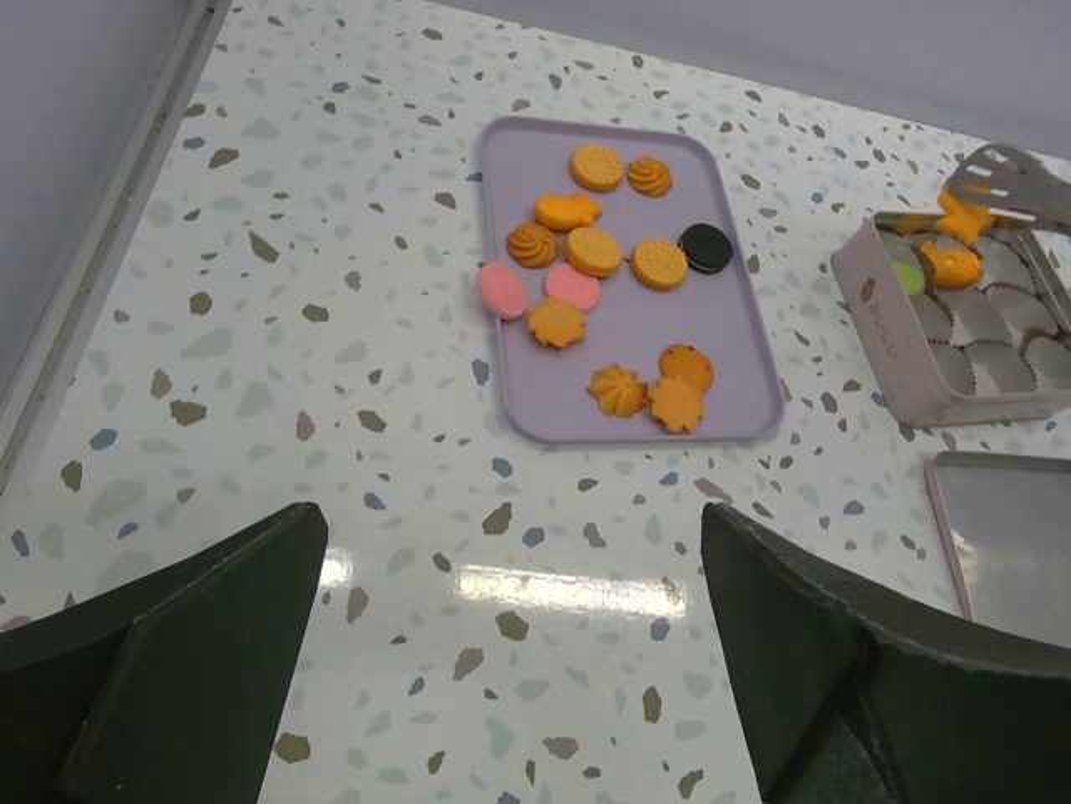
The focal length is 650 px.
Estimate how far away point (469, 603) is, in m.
0.399
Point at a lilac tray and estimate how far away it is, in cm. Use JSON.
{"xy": [712, 314], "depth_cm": 53.7}
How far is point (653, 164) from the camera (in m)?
0.579
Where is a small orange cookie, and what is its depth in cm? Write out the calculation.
Pixel: (596, 168)
Opposite edges: (571, 168), (621, 168)
Size in pixels = 621 − 571 = 50 px
True size ≈ 4.5 cm
Distance from the camera = focal length × true size ÷ size in pixels = 650 × 4.5 ÷ 50 = 58.5 cm
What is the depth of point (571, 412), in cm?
46.9
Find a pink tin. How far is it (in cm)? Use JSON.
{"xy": [1006, 369], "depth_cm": 54.5}
